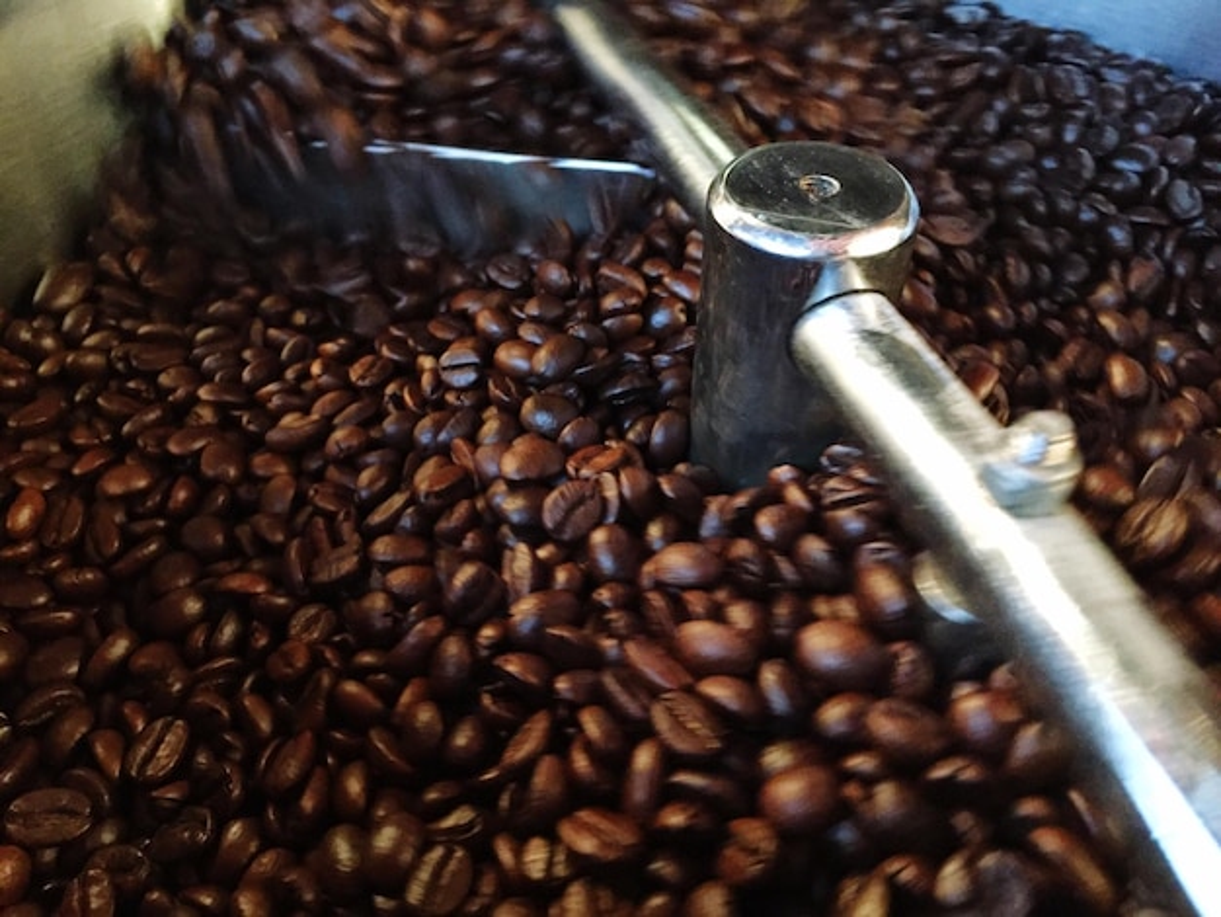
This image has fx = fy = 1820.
Along the optical axis, what's the offset from the metal bolt located at column 1034, row 465 to the metal paddle blade located at column 461, row 196? A rough figure will do.
Approx. 12 centimeters
distance camera the dark brown coffee bean located at column 841, row 656
A rough figure will do.
Approx. 24 centimeters
I'd like to know the distance between the metal bolt located at column 1034, row 465 and the metal paddle blade located at column 461, row 196. A rough figure will do.
Approx. 15 centimeters
What is the depth value of pixel column 545, row 159? A rough figure will do.
Approx. 33 centimeters
What is the distance between the camera and pixel column 303, row 291? A rough figure will do.
Approx. 33 centimeters
